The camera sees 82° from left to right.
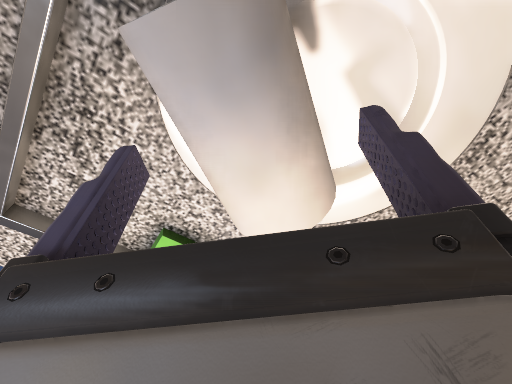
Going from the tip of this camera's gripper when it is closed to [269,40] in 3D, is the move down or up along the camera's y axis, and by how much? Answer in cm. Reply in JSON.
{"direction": "up", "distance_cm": 3.8}

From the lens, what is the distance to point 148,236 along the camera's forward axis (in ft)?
1.03

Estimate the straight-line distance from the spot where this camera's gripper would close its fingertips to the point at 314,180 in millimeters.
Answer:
44

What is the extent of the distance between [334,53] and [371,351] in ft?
0.65

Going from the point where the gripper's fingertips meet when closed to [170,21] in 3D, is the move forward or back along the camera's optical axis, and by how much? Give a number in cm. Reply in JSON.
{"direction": "back", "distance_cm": 4.3}

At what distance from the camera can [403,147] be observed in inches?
4.17

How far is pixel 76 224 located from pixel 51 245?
1.1 cm

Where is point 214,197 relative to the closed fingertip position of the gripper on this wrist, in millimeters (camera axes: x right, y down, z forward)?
(-35, 30, 131)

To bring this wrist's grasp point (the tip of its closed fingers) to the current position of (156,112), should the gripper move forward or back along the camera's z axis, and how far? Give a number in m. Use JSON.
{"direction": "forward", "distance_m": 0.078}

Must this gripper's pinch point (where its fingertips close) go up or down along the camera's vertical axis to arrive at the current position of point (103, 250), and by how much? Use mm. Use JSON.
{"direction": "down", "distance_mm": 47}

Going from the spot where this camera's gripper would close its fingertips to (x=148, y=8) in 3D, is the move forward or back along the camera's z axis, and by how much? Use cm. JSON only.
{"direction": "forward", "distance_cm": 3.6}

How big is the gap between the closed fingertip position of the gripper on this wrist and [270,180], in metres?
0.02

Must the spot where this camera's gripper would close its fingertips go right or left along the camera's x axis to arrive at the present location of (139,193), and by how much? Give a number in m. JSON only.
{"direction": "left", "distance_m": 0.053}

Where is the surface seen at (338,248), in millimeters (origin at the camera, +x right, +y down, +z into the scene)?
(17, 12, 61)

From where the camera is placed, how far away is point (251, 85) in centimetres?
12.4

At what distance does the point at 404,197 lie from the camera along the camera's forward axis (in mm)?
100

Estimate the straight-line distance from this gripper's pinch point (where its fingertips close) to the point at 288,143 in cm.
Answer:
2.1

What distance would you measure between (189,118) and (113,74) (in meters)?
0.12

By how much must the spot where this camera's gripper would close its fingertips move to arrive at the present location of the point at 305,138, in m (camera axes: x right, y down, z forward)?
(0.030, -0.003, 0.001)

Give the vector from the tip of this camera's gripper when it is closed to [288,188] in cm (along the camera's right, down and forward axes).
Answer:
(2.2, 2.2, 0.7)
